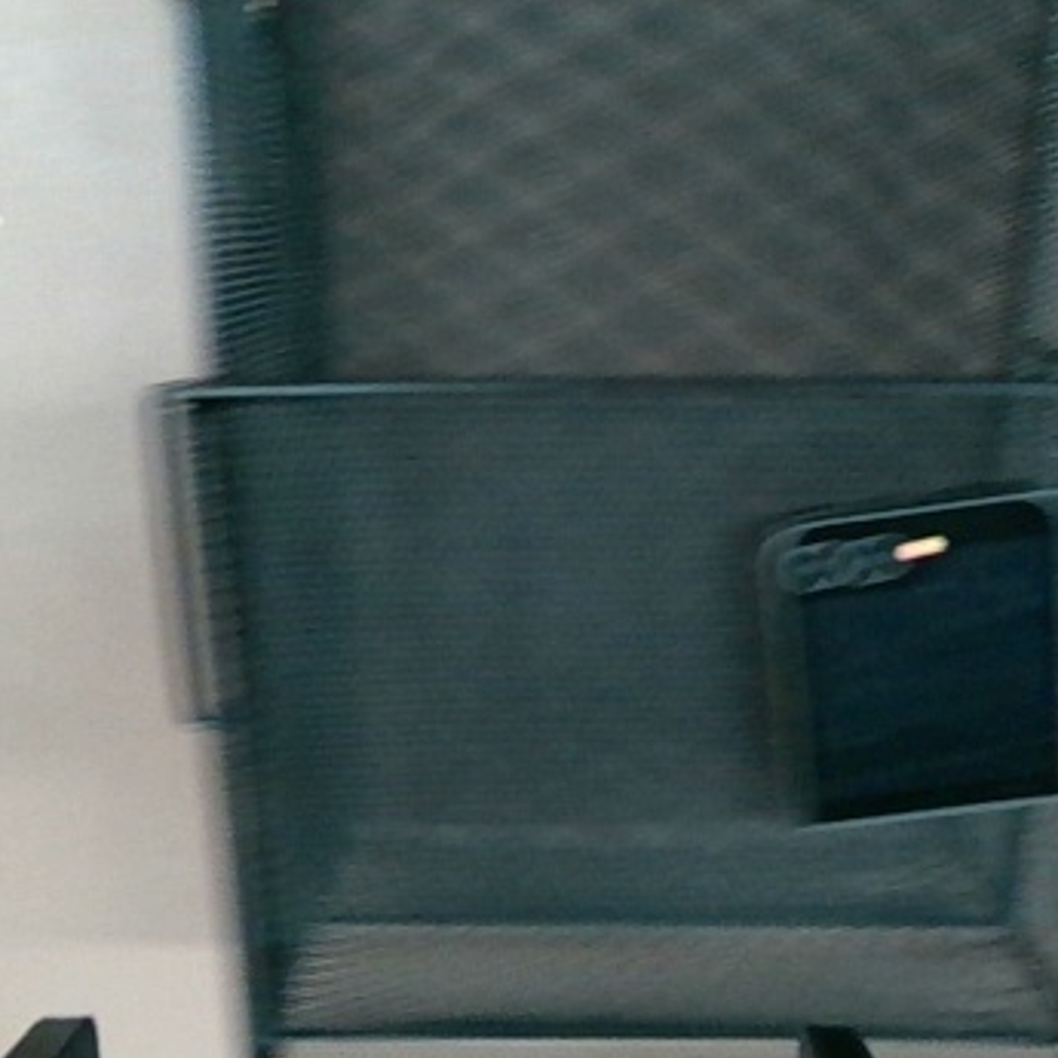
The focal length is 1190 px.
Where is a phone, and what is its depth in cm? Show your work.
Pixel: (909, 617)
Opposite edges: (908, 506), (942, 808)
Span in the image = √((942 − 908)² + (808 − 506)²) = 304 px
True span ≈ 7.9 cm
Distance from the camera = focal length × true span / span in the image = 1190 × 7.9 / 304 = 30.9 cm
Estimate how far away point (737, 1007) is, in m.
0.36
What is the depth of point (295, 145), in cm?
37.4
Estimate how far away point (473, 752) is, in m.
0.45
